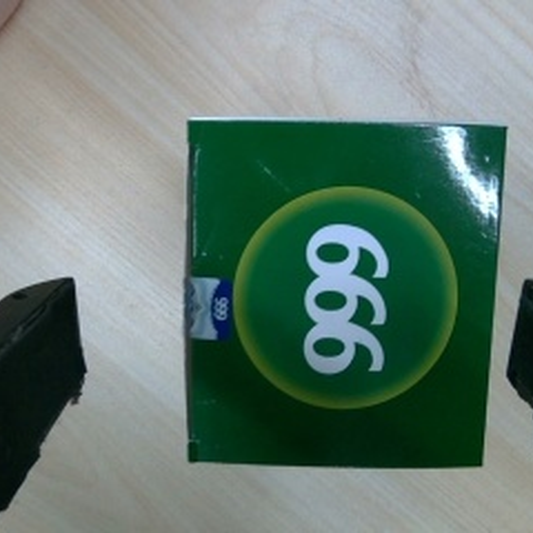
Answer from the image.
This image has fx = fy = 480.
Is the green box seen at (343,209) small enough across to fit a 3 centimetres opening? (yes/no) no
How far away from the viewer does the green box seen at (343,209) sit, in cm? 11.3 centimetres
